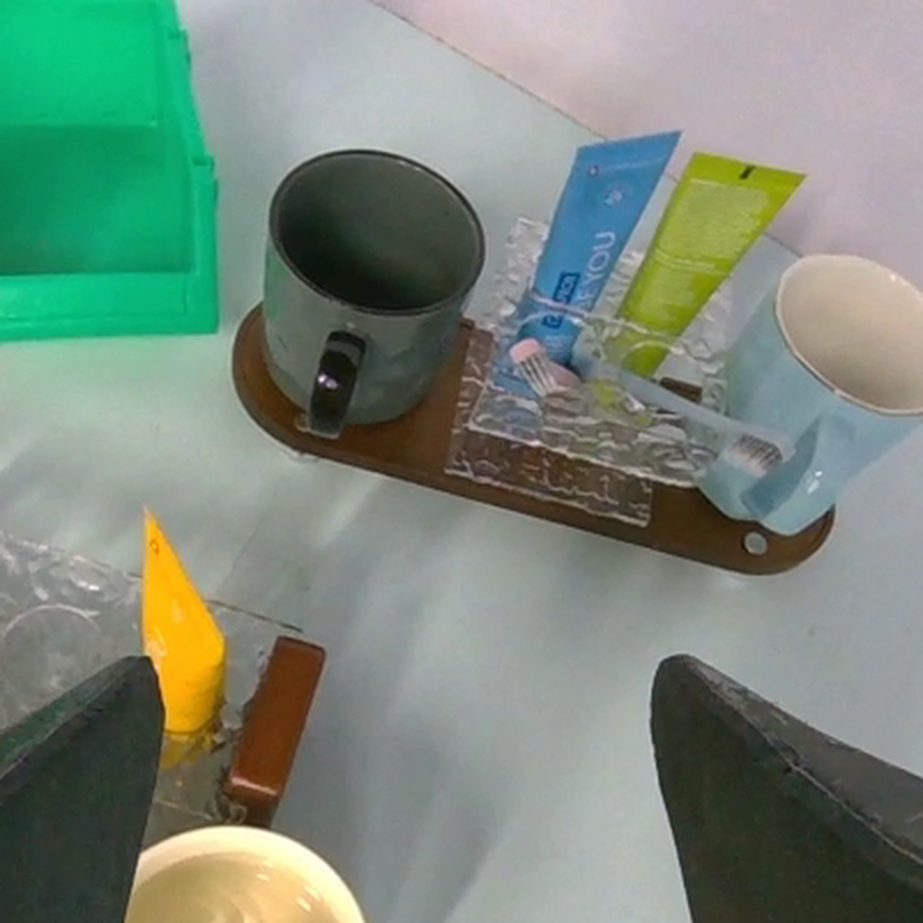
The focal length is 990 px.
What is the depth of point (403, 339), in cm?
39.5
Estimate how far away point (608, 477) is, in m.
0.471
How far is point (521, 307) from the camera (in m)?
0.406
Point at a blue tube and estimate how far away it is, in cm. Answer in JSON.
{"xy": [618, 166], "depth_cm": 36.4}
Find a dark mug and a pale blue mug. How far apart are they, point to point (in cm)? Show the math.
Dark mug: pixel (374, 263), depth ≈ 46.0 cm
Pale blue mug: pixel (862, 367), depth ≈ 42.3 cm
Gap in the image plane ≈ 21.8 cm
Depth gap = 46.0 − 42.3 = 3.7 cm
Distance = √(gap in the image plane² + depth gap²) = √(21.8² + 3.7²) = 22.1 cm
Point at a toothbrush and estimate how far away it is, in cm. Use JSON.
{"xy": [760, 449], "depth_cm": 39.9}
